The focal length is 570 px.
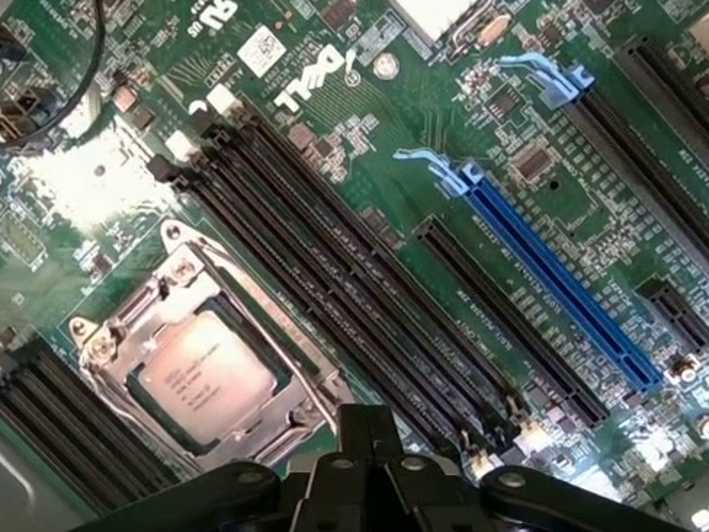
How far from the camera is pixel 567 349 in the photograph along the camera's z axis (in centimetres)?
20.1

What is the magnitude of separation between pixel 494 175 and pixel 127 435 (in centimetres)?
17.0

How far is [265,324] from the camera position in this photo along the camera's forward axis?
20.4 centimetres

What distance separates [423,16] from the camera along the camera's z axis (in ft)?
0.57

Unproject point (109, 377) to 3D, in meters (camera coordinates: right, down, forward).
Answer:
(-0.095, 0.043, 0.215)

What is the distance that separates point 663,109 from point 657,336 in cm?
7.4

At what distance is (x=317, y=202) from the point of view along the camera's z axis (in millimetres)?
193

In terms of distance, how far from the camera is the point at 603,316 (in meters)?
0.19

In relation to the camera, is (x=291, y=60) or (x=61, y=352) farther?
(x=61, y=352)

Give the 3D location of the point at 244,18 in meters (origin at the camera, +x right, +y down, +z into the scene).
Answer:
(-0.036, -0.082, 0.187)

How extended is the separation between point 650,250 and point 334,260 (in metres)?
0.10

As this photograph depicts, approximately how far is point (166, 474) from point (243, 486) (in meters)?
0.14

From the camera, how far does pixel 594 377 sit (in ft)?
0.66

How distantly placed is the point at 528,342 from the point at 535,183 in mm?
52

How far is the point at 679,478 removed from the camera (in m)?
0.21

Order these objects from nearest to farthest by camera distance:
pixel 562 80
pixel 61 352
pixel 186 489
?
pixel 186 489 → pixel 562 80 → pixel 61 352

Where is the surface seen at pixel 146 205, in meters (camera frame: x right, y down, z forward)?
(-0.076, -0.022, 0.203)

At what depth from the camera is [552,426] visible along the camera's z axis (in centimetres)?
20.7

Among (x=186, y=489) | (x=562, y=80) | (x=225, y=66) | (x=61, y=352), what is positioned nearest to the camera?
(x=186, y=489)

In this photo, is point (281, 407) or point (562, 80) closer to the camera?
point (562, 80)

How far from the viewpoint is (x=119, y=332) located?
0.686 ft

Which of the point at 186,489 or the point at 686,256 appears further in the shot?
the point at 686,256
